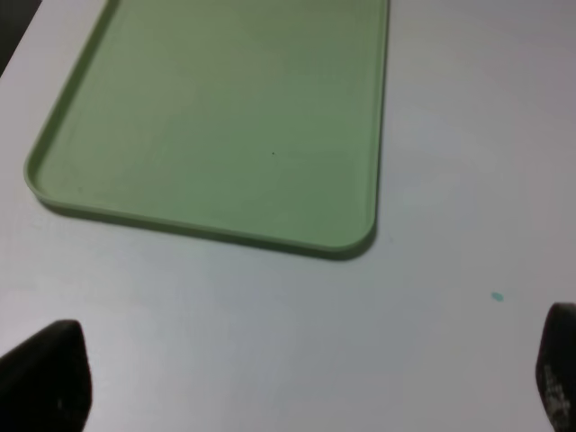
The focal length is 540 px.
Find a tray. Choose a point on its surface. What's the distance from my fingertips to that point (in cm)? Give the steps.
Where the fingertips would meet: pixel (307, 352), depth: about 12.4 cm
Tray: pixel (217, 118), depth: about 46.3 cm
Ahead = object depth - fingertip depth = 46.3 - 12.4 = 33.9 cm
Right of the fingertips: about -6.7 cm
Down from the fingertips: about -11.6 cm
Total distance = sqrt(ahead^2 + right^2 + down^2) = sqrt(33.9^2 + (-6.7)^2 + (-11.6)^2) = 36.5 cm
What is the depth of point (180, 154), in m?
0.439
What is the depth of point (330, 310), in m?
0.380
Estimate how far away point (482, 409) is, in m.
0.353
